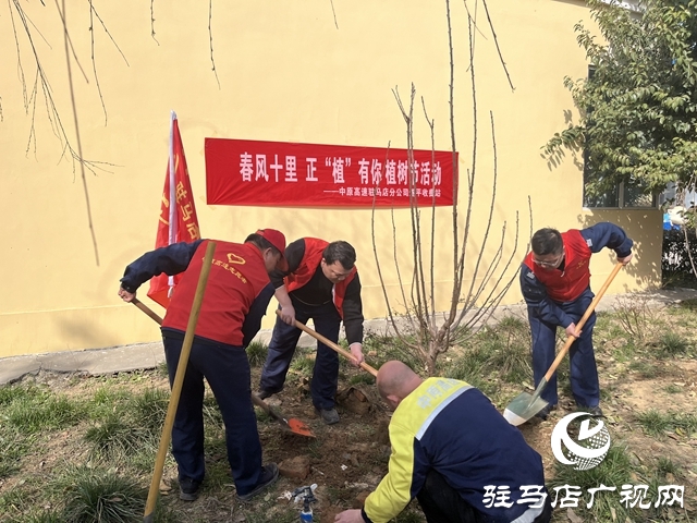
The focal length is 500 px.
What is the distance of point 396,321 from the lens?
5941 millimetres

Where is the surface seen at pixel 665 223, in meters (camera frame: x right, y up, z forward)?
(8.23, 0.97, 13.01)

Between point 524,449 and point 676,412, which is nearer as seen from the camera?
point 524,449

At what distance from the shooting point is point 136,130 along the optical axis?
4988 mm

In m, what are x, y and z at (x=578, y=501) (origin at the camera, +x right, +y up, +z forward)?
(1.25, -1.30, 2.72)

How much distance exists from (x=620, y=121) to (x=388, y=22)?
3277mm

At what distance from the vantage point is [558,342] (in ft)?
16.7

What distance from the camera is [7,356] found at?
472 centimetres

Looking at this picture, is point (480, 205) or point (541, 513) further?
point (480, 205)

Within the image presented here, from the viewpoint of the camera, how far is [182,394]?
8.65ft

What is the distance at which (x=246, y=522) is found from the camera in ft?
8.54

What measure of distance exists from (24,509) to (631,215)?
823 centimetres

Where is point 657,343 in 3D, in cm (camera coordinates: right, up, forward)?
(324, -86, 527)

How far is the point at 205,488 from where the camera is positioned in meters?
2.86

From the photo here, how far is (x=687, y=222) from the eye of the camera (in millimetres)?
6160

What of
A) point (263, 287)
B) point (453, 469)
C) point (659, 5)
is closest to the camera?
point (453, 469)

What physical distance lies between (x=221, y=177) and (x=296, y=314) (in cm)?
215

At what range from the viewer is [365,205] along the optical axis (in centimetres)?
606

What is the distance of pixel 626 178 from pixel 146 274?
6802 millimetres

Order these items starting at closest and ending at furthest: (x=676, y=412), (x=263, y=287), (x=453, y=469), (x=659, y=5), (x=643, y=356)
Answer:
(x=453, y=469) → (x=263, y=287) → (x=676, y=412) → (x=643, y=356) → (x=659, y=5)

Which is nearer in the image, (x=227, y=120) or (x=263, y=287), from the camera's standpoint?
(x=263, y=287)

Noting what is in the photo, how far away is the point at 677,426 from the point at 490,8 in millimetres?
5278

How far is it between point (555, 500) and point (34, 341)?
4.65m
